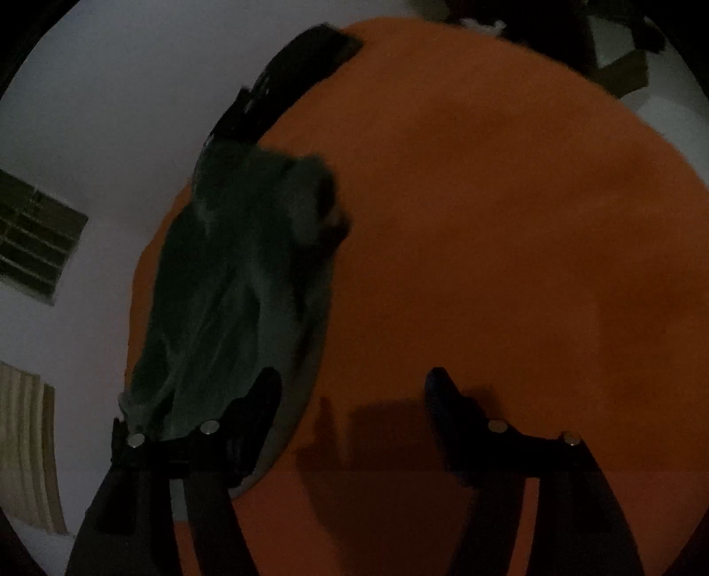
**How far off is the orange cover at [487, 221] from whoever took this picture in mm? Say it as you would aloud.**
One hundred forty-five millimetres.

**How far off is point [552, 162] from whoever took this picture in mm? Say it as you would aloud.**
One hundred twenty-eight millimetres.

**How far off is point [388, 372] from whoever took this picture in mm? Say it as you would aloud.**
One hundred fifty-one millimetres.

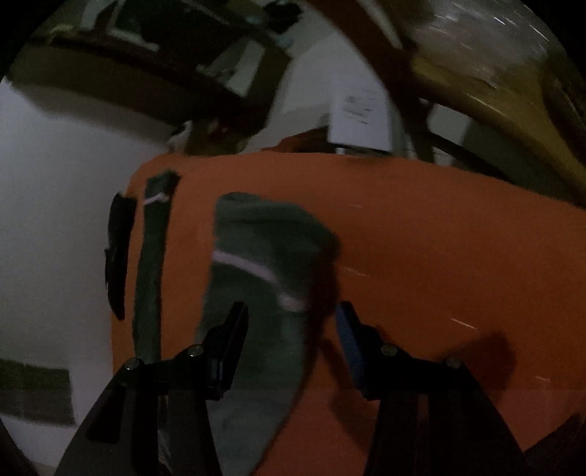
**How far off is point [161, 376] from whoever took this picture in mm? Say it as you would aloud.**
Sixty-three millimetres.

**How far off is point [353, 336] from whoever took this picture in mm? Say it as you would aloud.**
Ninety millimetres.

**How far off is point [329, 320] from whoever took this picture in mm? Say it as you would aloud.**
One hundred seventy-seven millimetres.

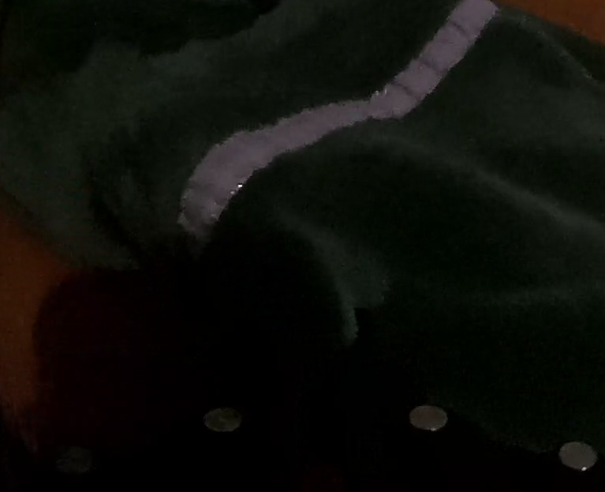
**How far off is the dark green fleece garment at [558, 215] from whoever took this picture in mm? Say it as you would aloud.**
One hundred thirty-six millimetres.

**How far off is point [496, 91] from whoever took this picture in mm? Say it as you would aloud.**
One hundred fifty-nine millimetres.

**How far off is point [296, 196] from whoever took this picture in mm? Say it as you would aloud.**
One hundred forty-five millimetres.

